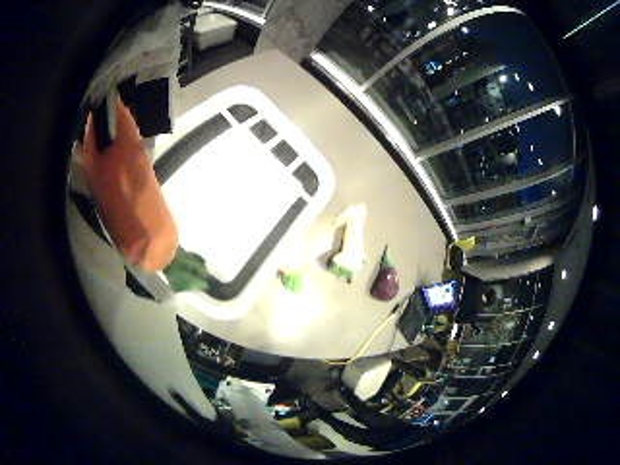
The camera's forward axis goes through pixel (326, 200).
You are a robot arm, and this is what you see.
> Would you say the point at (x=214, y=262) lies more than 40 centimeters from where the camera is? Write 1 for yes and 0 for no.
0
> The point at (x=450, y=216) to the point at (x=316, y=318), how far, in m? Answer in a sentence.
As the crow flies, the point at (x=450, y=216) to the point at (x=316, y=318) is 3.55 meters.
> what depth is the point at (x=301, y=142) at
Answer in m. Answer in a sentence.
Relative to the camera, the point at (x=301, y=142) sits at a depth of 0.30 meters.
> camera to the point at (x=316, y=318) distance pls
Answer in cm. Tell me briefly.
The point at (x=316, y=318) is at a depth of 34 centimeters.
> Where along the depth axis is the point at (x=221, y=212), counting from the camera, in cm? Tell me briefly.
The point at (x=221, y=212) sits 27 centimeters from the camera.
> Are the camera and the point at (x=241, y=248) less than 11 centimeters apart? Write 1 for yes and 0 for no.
0
